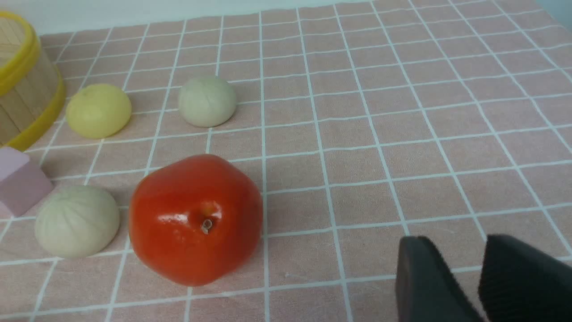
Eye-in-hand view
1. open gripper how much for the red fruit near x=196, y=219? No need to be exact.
76 millimetres.
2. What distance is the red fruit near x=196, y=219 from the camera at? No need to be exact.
212 millimetres.
